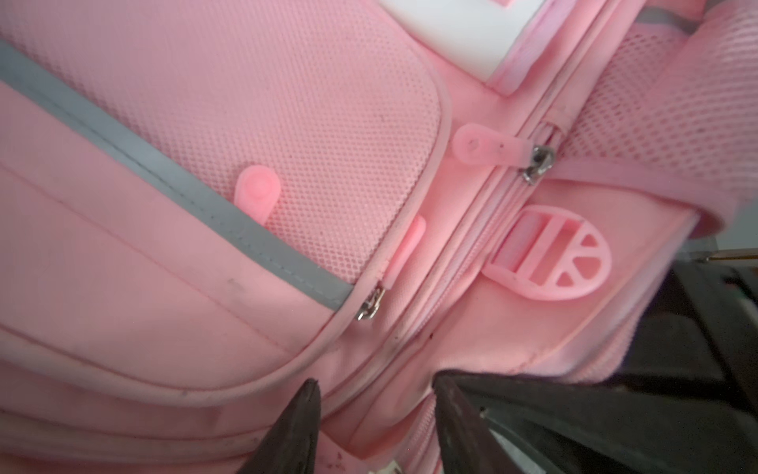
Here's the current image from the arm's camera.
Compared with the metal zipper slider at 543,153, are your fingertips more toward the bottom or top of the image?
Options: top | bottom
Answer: bottom
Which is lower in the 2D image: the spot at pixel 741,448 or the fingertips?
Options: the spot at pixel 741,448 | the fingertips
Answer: the spot at pixel 741,448
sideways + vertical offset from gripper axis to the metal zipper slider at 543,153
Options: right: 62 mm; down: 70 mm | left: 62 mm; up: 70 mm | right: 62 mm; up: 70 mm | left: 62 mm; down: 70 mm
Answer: right: 62 mm; up: 70 mm
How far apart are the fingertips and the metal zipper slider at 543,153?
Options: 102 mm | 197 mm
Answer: 102 mm
